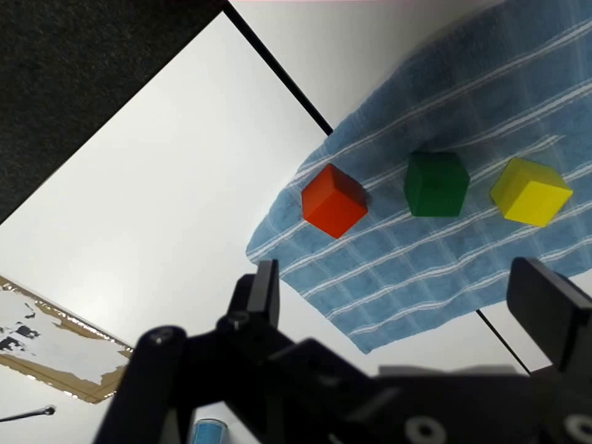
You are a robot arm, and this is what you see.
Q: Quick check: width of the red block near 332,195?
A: 6.6 cm
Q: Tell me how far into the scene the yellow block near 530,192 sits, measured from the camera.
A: 42.6 cm
